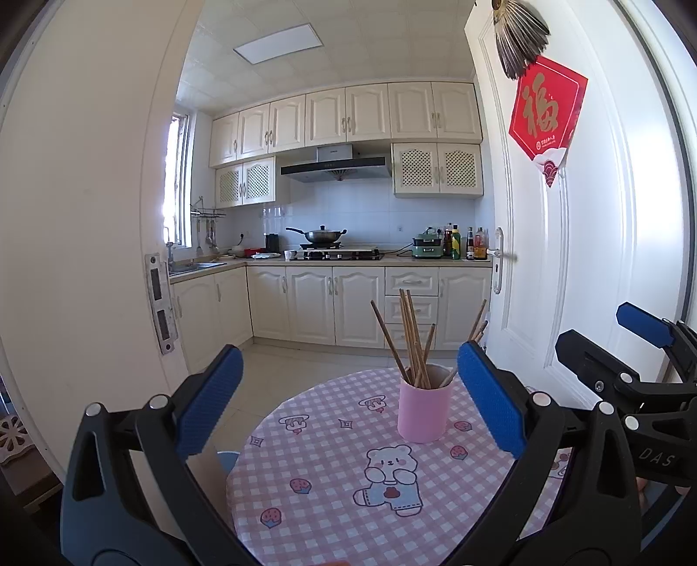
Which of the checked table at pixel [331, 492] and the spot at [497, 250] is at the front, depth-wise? the checked table at pixel [331, 492]
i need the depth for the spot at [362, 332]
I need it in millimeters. 2081 mm
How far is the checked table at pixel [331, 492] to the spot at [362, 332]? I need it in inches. 72.7 in
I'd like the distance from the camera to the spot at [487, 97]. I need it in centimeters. 80.6 cm
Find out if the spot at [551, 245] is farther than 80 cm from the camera no
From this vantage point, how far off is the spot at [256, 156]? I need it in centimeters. 225.8 cm
